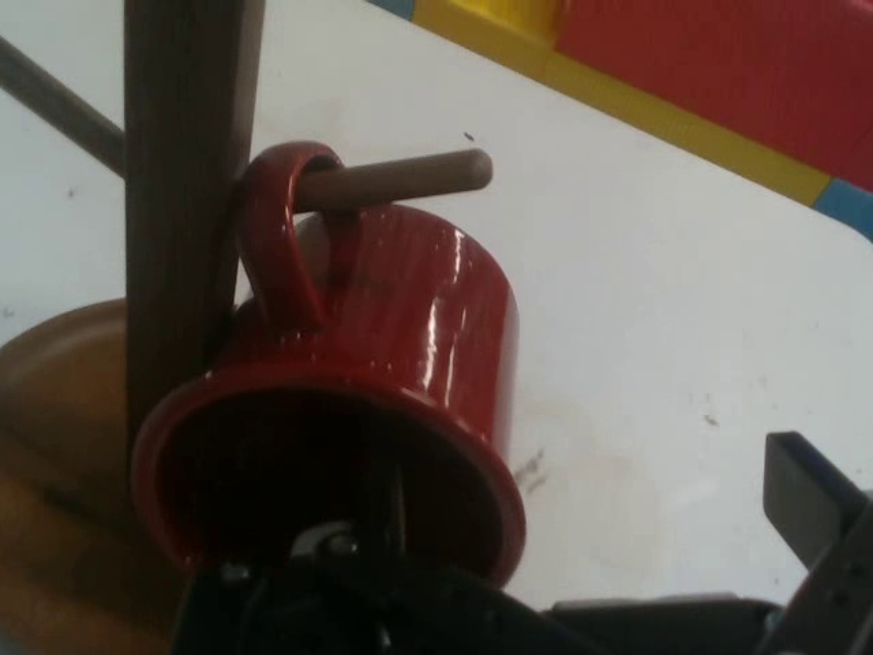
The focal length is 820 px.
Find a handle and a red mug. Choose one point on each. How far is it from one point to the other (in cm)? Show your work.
Handle: at (287, 294), depth ~ 20.1 cm
Red mug: at (374, 337), depth ~ 20.3 cm
Difference across the image ~ 2.4 cm
Depth difference = 20.3 - 20.1 = 0.2 cm
Total distance = sqrt(difference across the image**2 + depth difference**2) = sqrt(2.4**2 + 0.2**2) = 2.4 cm
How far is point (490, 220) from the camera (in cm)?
45.9
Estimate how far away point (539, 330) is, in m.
0.410
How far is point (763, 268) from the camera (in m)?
0.495
